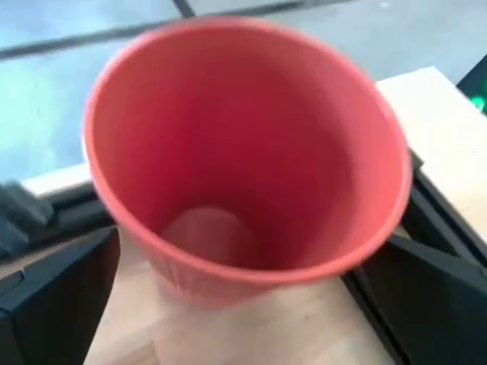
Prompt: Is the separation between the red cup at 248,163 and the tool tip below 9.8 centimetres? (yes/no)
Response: yes

